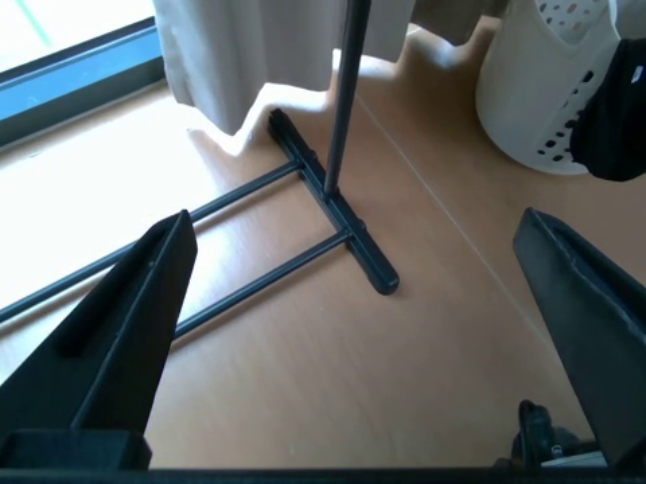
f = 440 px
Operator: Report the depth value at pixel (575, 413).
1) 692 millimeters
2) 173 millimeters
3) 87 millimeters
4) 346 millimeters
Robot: 1) 692 millimeters
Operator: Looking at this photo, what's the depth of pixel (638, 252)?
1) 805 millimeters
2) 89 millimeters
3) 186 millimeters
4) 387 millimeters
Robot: 1) 805 millimeters
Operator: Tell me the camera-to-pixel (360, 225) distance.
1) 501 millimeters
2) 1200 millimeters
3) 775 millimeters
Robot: 3) 775 millimeters
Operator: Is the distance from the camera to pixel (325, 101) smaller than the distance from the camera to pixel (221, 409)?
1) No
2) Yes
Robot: 1) No
